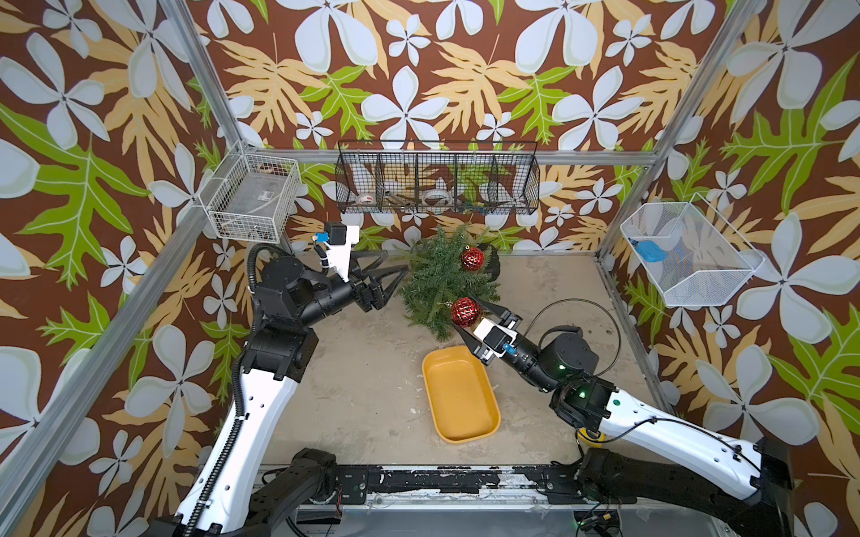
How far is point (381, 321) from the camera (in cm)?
104.7
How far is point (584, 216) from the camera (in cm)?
113.7
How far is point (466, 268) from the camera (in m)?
0.740
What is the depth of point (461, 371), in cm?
92.7
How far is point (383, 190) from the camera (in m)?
1.011
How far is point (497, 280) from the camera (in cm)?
114.5
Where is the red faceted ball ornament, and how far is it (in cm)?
(472, 259), 72.5 cm
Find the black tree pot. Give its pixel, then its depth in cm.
(494, 267), 111.0 cm
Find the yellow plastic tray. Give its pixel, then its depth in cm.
(451, 375), 91.6 cm
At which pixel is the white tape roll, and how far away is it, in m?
(434, 195), 1.005 m
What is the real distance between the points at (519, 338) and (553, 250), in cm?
81.2
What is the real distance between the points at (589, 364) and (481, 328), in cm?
16.2
